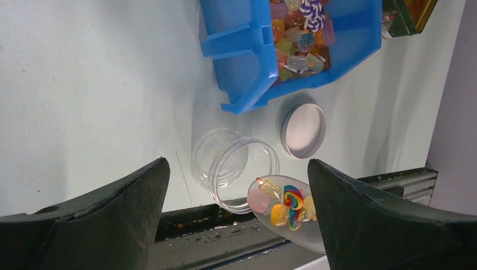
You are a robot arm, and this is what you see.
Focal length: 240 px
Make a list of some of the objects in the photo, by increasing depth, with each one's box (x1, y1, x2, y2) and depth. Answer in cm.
blue plastic bin: [200, 0, 382, 114]; 19.3 cm
colorful candy: [271, 204, 290, 227]; 23.3 cm
rainbow swirl lollipop: [289, 208, 307, 231]; 23.3 cm
rainbow swirl lollipop: [284, 185, 304, 210]; 23.5 cm
colorful candy: [247, 189, 270, 213]; 24.0 cm
colorful candy: [256, 178, 282, 199]; 24.2 cm
colorful candy: [272, 19, 285, 43]; 25.6 cm
colorful candy: [285, 10, 306, 26]; 25.7 cm
colorful candy: [276, 49, 289, 70]; 26.3 cm
colorful candy: [284, 27, 303, 42]; 26.6 cm
colorful candy: [287, 56, 309, 70]; 27.1 cm
colorful candy: [278, 68, 293, 82]; 27.4 cm
colorful candy: [296, 32, 314, 53]; 27.5 cm
colorful candy: [323, 19, 335, 47]; 27.7 cm
colorful candy: [307, 53, 326, 73]; 28.5 cm
clear plastic jar: [191, 129, 280, 214]; 30.8 cm

